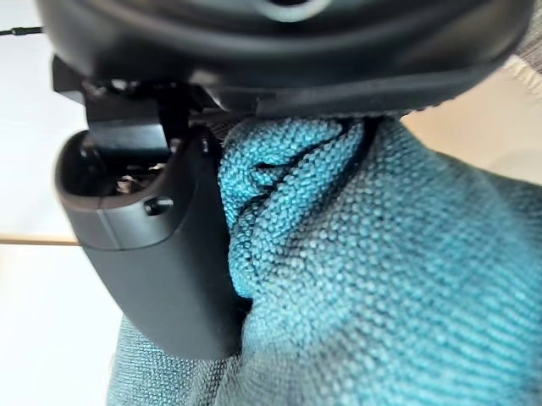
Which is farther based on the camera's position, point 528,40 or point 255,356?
point 528,40

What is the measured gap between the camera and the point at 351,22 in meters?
0.041

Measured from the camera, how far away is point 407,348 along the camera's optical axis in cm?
4.8

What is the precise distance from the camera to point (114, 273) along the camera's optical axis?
0.065 meters

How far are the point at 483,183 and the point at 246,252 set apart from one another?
60mm

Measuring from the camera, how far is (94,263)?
6.4cm

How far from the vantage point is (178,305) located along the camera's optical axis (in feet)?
0.232

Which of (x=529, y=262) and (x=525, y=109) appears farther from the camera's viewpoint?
(x=525, y=109)

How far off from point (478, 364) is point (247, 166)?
0.211 feet

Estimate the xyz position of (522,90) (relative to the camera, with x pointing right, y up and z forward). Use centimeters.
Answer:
(14.6, 6.9, 14.9)

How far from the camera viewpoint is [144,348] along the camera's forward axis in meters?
0.103

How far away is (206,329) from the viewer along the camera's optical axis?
0.077m

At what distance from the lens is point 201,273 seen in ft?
0.223

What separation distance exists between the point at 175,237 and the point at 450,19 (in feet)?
0.222

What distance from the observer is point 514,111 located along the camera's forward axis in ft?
0.510

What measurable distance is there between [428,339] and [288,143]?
1.95 inches

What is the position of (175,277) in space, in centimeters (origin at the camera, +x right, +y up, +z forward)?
(-2.6, -1.8, 6.6)

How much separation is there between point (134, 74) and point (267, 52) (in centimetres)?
2.8

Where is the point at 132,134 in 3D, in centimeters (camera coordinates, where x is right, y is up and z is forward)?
(-3.4, 1.7, 6.0)

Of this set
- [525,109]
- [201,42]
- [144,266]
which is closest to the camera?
[201,42]

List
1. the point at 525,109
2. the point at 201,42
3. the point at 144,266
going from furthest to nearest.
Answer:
the point at 525,109 → the point at 144,266 → the point at 201,42

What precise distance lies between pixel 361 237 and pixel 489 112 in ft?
0.583

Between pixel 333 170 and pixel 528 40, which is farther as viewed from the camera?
pixel 528 40
